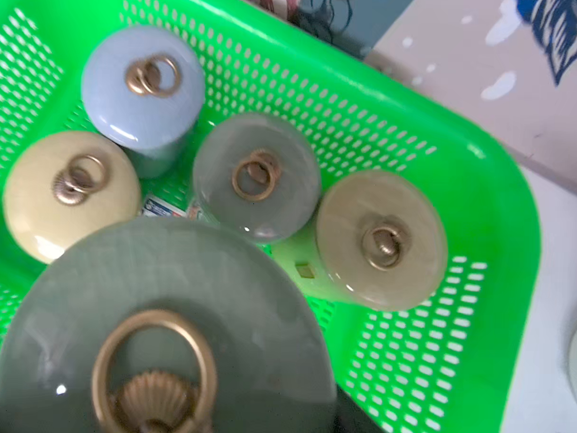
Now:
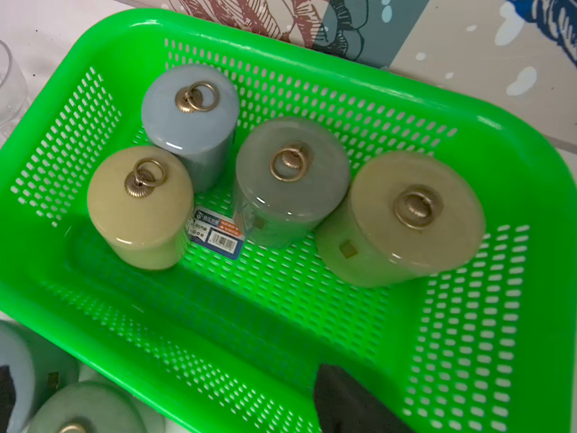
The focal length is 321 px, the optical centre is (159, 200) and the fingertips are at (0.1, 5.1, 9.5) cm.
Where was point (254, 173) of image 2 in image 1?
[214, 183]
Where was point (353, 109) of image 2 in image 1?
[333, 107]
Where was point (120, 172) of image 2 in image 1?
[48, 169]
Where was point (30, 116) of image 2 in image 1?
out of view
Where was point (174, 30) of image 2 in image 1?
out of view
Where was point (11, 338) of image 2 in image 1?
out of view
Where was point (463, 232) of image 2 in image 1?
[425, 274]
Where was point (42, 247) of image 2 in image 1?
out of view
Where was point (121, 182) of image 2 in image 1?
[49, 182]
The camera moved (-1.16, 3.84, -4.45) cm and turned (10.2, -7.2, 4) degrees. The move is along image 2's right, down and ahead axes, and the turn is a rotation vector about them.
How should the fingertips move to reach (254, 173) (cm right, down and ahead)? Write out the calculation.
In image 1: (214, 183)
Lens distortion: small
With the camera's turn undone = (214, 183) rotated by (-10.2, 7.2, -4) degrees = (258, 235)
Parallax in y = 235 − 173 = 62 px
Pixels from centre = 235 − 200 = 35 px
Depth = (focal length × move down − pixels from centre × move ahead) / parallax = (321 × 3.84 − 35 × (-4.45)) / 62 = (1232.64 − (-155.75)) / 62 = 1388.39 / 62 = 22.4 cm
Right of the camera ≈ 6.7 cm
Down from the camera ≈ -1.7 cm
From the fingertips = (right, down, depth) − fingertips = (6.7, -1.7, 22.4) − (0.1, 5.1, 9.5) = (6.6, -6.8, 12.9) cm
Is that point where the fingertips would close? no
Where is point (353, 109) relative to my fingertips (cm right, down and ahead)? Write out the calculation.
In image 1: (333, 107)
Lens distortion: small
With the camera's turn undone = (333, 107) rotated by (-10.2, 7.2, -4) degrees = (375, 148)
Parallax in y = 148 − 109 = 39 px
Pixels from centre = 148 − 200 = -52 px
Depth = (focal length × move down − pixels from centre × move ahead) / parallax = (321 × 3.84 − (-52) × (-4.45)) / 39 = (1232.64 − 231.4) / 39 = 1001.24 / 39 = 25.7 cm
Right of the camera ≈ 15.7 cm
Down from the camera ≈ -6.8 cm
From the fingertips = (right, down, depth) − fingertips = (15.7, -6.8, 25.7) − (0.1, 5.1, 9.5) = (15.6, -11.9, 16.2) cm
Is that point where the fingertips would close? no
